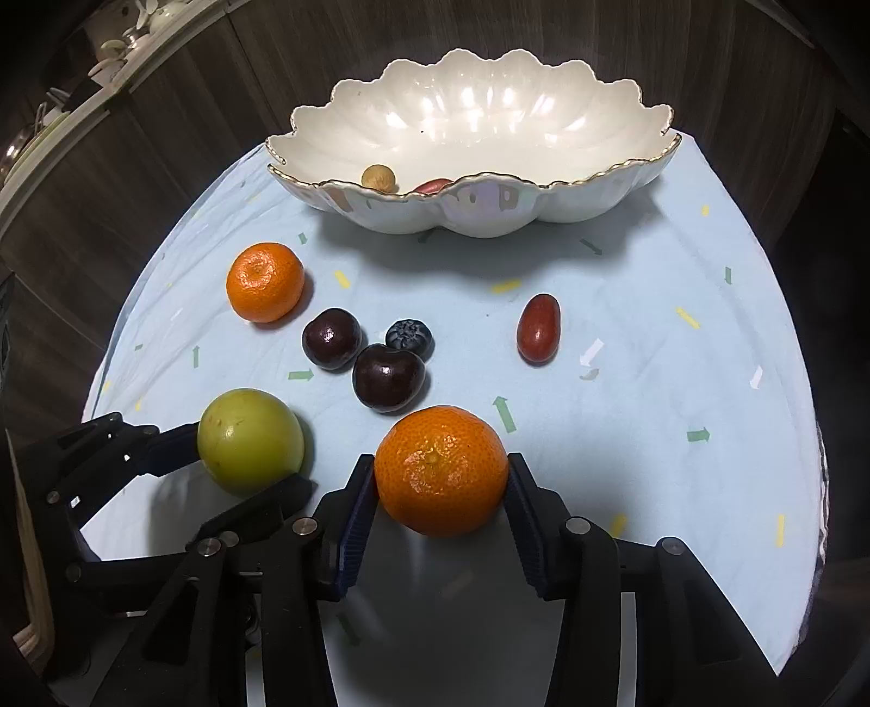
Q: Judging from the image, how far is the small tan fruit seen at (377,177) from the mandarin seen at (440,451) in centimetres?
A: 18.3
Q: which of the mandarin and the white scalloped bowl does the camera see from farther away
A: white scalloped bowl
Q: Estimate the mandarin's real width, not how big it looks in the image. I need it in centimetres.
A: 4.3
